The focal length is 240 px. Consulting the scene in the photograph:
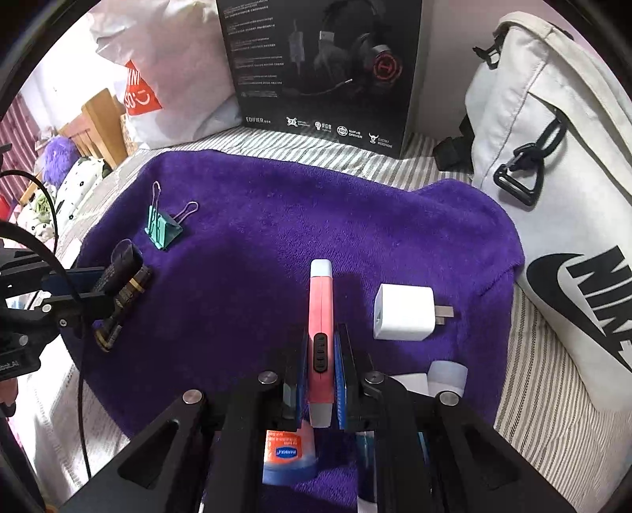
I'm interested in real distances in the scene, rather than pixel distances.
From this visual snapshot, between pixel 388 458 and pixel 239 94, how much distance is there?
1.128ft

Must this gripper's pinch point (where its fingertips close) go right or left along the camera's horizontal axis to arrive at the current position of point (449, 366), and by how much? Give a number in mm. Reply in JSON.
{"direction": "right", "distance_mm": 63}

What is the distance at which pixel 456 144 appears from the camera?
20.8 cm

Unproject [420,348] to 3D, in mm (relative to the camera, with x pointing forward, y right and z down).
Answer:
(128, 58, 47)

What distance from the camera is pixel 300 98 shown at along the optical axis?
212 mm

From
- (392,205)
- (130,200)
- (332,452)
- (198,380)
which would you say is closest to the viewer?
(332,452)

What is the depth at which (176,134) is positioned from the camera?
25.1cm

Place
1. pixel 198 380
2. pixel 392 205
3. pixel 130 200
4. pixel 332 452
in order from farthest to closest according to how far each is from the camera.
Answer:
1. pixel 130 200
2. pixel 392 205
3. pixel 198 380
4. pixel 332 452

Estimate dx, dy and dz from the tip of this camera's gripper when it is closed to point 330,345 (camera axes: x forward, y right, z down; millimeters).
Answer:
(-22, 3, -1)

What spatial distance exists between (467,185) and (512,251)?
5.9 cm

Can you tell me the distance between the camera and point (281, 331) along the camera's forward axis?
139mm

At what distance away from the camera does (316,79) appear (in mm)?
185

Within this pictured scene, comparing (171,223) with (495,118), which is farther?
(171,223)

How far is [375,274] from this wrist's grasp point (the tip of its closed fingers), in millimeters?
53

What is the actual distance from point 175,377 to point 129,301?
0.236ft

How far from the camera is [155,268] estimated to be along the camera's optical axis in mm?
166

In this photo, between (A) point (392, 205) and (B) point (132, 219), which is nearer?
(A) point (392, 205)

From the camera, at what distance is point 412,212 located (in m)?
0.149

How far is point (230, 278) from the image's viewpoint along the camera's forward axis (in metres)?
0.158

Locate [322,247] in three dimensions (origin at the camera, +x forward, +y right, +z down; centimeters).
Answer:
(16.7, 0.1, -1.4)

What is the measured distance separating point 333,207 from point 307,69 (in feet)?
0.500

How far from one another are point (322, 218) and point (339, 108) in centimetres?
12.9

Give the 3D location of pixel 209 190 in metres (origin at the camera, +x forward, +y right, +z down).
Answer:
(0.198, -0.102, -0.071)

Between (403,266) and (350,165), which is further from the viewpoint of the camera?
(350,165)

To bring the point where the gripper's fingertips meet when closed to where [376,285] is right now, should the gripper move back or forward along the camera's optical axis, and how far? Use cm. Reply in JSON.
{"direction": "forward", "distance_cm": 2.1}

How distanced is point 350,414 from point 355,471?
69 mm

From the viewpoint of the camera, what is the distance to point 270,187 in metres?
0.180
